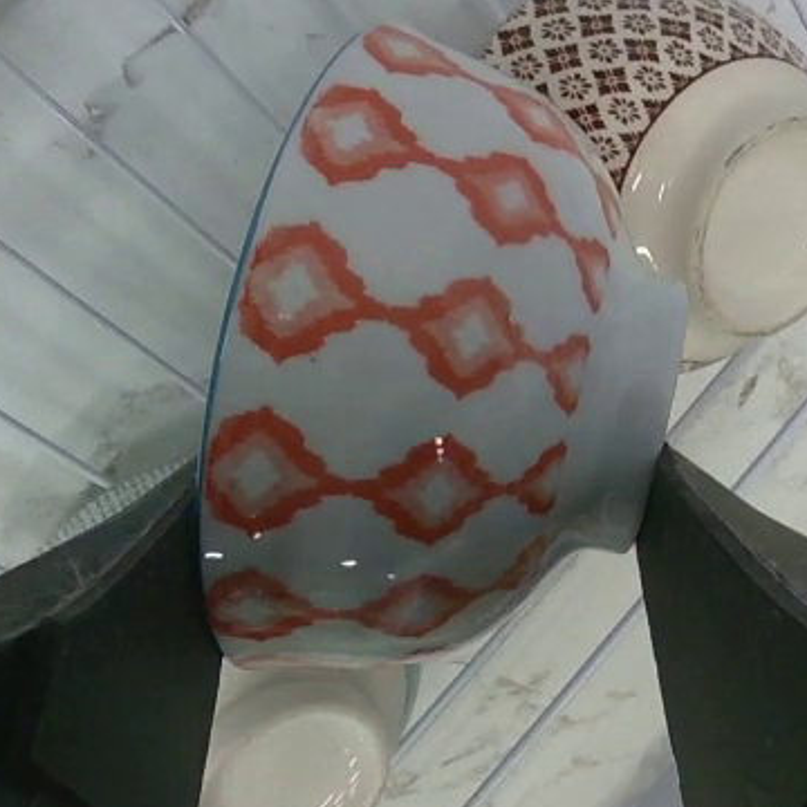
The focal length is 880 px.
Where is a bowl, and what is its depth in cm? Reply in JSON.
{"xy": [449, 339], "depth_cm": 11.0}
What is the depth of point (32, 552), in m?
0.232
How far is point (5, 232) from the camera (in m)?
0.204
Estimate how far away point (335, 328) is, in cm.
10.7
